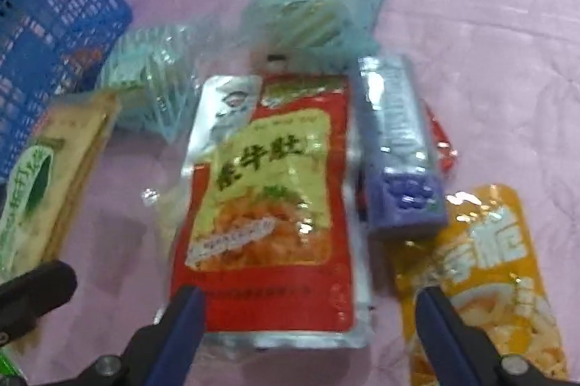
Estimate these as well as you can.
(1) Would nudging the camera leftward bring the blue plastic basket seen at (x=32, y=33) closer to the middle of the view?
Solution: yes
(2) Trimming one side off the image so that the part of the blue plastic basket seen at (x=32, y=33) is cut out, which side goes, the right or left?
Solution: left
